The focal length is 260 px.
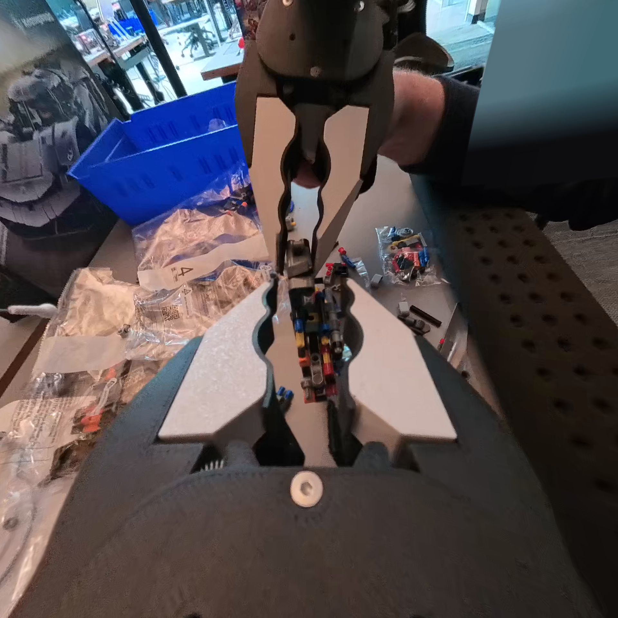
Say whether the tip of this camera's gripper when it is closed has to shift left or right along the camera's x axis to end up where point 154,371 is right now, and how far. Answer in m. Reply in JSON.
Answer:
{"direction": "left", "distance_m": 0.153}

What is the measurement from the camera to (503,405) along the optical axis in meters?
0.187

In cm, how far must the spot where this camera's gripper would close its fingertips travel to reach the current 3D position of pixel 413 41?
48.1

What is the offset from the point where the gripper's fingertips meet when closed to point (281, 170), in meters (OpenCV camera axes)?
(-0.016, -0.067, 0.002)

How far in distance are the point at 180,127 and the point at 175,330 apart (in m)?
0.453

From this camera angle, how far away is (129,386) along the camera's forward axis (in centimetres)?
24.7

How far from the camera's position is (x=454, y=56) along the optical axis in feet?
8.033

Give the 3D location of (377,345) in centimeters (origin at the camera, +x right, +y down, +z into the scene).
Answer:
(2.3, 1.2, 8.9)

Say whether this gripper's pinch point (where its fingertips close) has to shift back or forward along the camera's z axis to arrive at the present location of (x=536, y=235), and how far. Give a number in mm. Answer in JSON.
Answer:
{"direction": "forward", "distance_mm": 100}

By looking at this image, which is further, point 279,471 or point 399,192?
point 399,192

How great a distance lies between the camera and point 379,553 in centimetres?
4.2

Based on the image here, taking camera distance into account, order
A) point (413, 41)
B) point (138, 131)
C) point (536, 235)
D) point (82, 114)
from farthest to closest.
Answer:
point (138, 131), point (82, 114), point (413, 41), point (536, 235)

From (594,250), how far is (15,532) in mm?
1681

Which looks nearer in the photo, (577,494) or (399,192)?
(577,494)

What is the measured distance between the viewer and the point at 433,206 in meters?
0.306

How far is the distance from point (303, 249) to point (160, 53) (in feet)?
4.873

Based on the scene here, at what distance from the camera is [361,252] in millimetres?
311

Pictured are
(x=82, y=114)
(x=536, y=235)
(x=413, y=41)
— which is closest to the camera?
(x=536, y=235)

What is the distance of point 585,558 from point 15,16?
78.1 cm

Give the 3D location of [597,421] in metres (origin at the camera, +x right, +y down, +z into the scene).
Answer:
(0.180, 0.070, 0.162)

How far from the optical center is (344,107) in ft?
0.496

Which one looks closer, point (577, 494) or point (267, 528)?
point (267, 528)

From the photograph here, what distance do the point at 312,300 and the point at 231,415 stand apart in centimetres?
9.6

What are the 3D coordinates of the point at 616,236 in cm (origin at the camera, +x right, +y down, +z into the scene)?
(126.8, -29.8, 106.9)

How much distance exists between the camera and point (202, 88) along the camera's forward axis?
3.358 metres

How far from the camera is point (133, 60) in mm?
2405

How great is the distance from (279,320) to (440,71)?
0.422 meters
